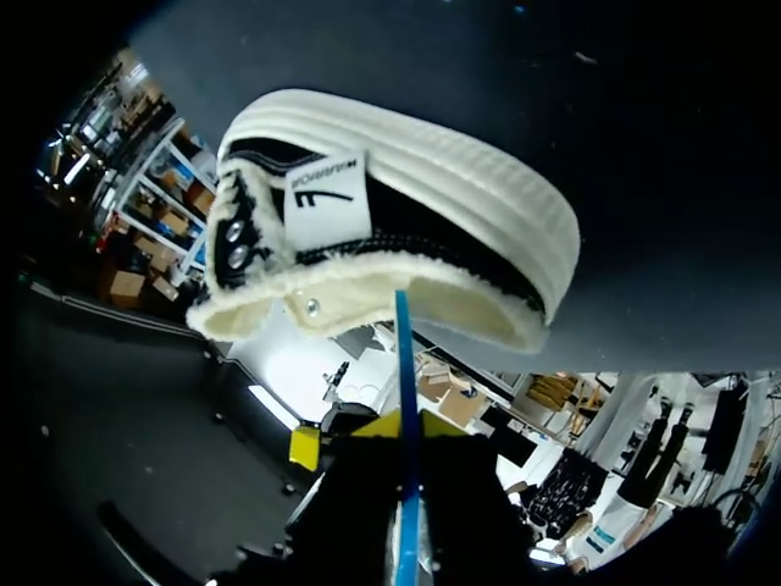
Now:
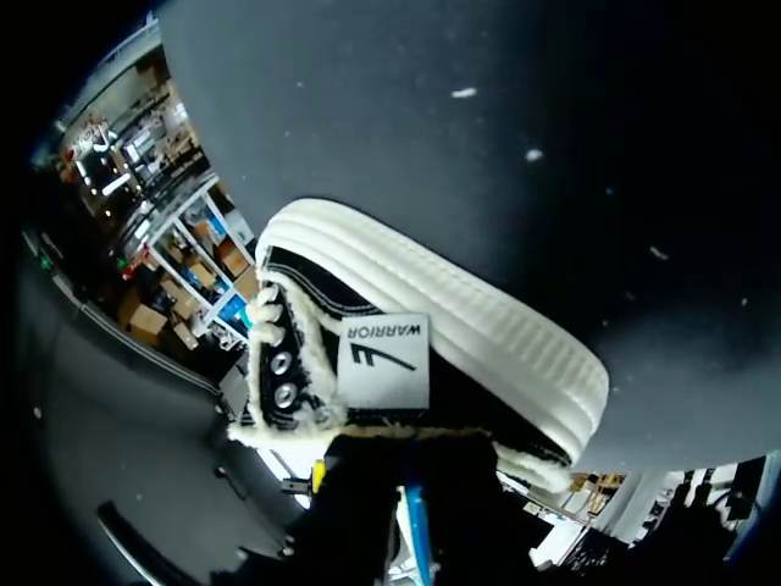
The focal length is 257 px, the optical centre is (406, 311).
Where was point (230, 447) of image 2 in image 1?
[223, 389]
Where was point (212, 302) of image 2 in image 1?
[187, 247]
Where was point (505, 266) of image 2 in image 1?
[442, 101]
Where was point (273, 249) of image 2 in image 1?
[232, 143]
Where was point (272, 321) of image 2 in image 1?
[229, 201]
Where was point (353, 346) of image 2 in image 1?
[296, 194]
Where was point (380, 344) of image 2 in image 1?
[319, 185]
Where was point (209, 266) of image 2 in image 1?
[180, 213]
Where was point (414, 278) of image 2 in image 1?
[356, 127]
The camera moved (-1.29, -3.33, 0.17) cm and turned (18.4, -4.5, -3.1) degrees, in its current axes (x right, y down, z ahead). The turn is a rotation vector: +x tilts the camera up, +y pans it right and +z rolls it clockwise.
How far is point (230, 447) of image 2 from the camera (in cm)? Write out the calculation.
Same point in image 1: (223, 389)
Lens distortion: too large to triangulate
Depth ≈ 284.7 cm
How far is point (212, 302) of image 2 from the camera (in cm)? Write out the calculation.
Same point in image 1: (187, 247)
Lens distortion: too large to triangulate
Depth ≈ 239.5 cm
